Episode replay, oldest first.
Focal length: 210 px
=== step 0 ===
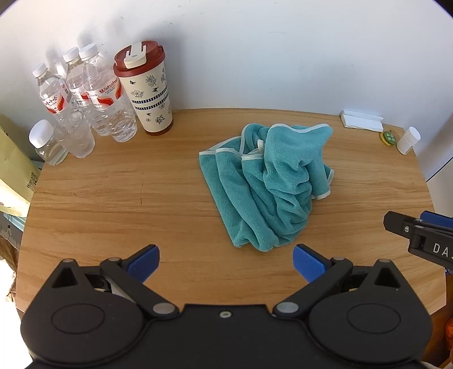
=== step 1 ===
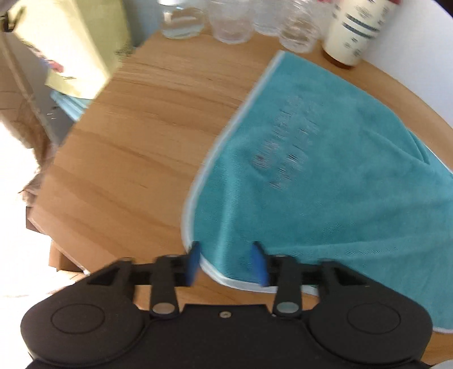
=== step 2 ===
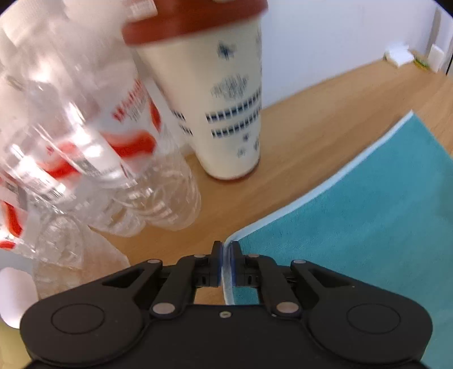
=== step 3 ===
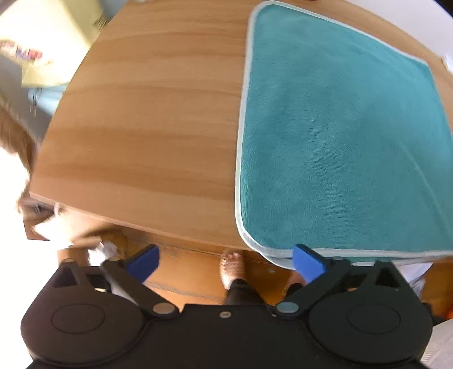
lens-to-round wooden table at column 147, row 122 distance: 19.6 centimetres
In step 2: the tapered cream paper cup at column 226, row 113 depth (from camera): 13.2 centimetres
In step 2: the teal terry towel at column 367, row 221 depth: 17.7 centimetres
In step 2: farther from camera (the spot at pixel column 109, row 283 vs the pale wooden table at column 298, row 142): the pale wooden table at column 298, row 142
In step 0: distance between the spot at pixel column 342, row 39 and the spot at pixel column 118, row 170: 47.8 centimetres
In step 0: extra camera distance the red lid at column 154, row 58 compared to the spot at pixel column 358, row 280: 16.8 centimetres
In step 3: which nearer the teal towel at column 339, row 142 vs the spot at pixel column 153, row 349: the spot at pixel column 153, row 349
